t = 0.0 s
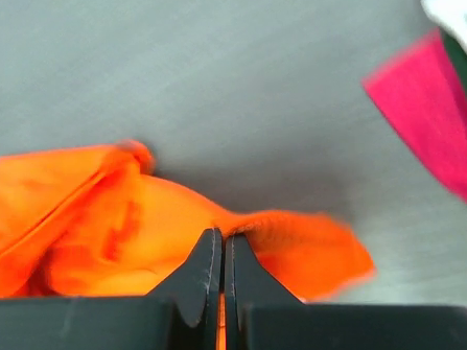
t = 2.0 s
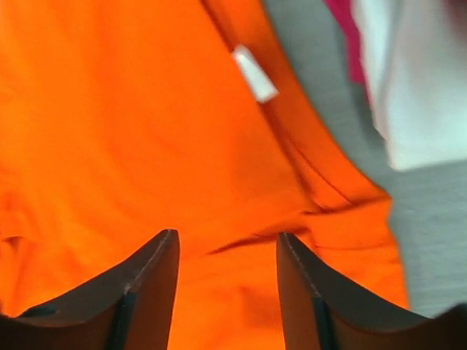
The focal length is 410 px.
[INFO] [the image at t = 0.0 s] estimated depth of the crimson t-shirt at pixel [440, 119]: 21.2 cm.
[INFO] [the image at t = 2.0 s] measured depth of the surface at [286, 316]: 11.8 cm.
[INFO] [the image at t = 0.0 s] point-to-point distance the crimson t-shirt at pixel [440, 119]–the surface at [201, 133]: 15.3 cm.
